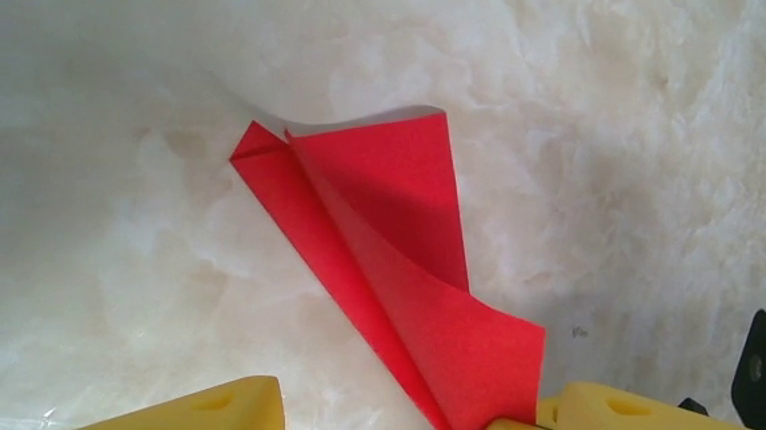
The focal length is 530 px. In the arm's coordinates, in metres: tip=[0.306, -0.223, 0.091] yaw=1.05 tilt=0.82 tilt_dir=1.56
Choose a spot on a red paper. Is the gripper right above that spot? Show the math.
Red paper: at (363, 199)
Going straight down, the gripper lands at: (238, 313)
Gap right in the picture ≈ 0.043 m
Gap up in the picture ≈ 0.032 m
Picture right, in the arm's axes = (cos(yaw), sin(yaw)) = (cos(1.05), sin(1.05)) = (0.498, 0.867)
Picture up, in the arm's axes = (-sin(yaw), cos(yaw)) = (-0.867, 0.498)
Move = gap right × picture right + gap up × picture up = 0.043 × (0.498, 0.867) + 0.032 × (-0.867, 0.498) = (-0.006, 0.053) m
New position = tip + move = (0.306, -0.223) + (-0.006, 0.053) = (0.300, -0.170) m
Length of the move = √((-0.006)² + 0.053²) = 0.053 m
Lined up (within 0.02 m)? 0.053 ≥ 0.02, so no
